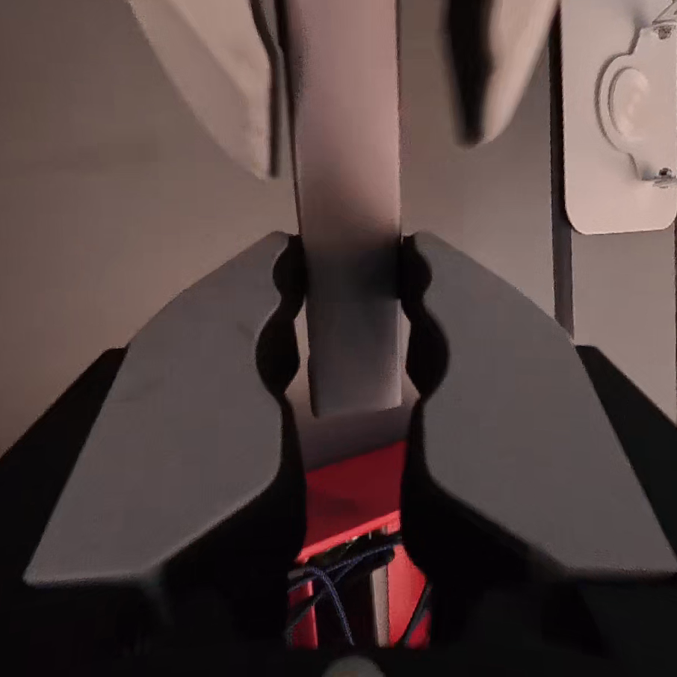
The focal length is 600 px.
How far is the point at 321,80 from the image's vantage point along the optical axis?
0.340 feet

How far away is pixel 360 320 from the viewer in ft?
0.43

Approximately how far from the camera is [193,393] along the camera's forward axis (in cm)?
8.8

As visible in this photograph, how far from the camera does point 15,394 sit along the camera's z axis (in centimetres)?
30.9

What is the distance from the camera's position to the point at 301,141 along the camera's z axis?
0.359 feet

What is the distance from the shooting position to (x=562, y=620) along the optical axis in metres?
0.07
